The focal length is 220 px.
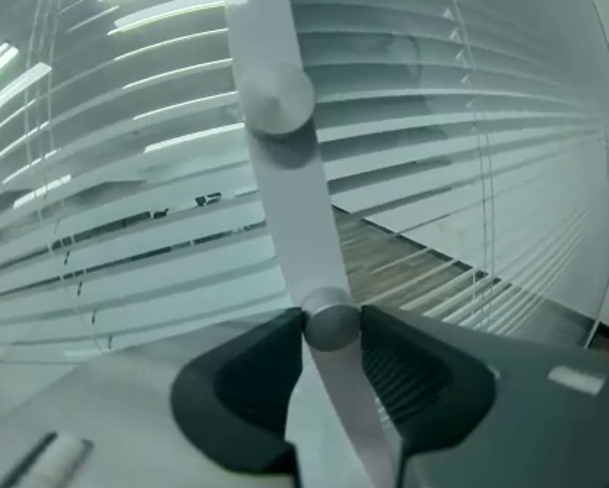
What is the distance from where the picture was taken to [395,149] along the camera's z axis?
0.13m

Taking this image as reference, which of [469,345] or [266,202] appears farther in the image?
[266,202]

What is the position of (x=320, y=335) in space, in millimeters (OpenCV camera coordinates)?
(7, 44, 105)

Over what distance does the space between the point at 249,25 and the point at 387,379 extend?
0.17m

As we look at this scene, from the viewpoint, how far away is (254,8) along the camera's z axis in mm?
70

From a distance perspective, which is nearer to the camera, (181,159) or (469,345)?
(469,345)

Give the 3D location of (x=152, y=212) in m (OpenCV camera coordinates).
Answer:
(-0.085, -0.015, 0.113)

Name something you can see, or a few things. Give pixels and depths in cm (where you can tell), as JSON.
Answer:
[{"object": "blinds", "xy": [466, 81]}, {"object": "wand", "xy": [294, 196], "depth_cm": 10.4}]

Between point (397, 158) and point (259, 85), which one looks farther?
point (397, 158)

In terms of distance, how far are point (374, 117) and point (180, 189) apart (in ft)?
0.41

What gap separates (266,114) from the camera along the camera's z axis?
0.267 ft

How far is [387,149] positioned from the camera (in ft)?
0.42

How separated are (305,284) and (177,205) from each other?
0.08 meters

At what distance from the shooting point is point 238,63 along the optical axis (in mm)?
80

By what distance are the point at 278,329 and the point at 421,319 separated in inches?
2.14

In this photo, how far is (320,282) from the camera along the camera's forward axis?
111mm

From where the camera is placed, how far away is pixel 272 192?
0.346ft

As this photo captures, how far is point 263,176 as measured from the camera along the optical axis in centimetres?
10.4
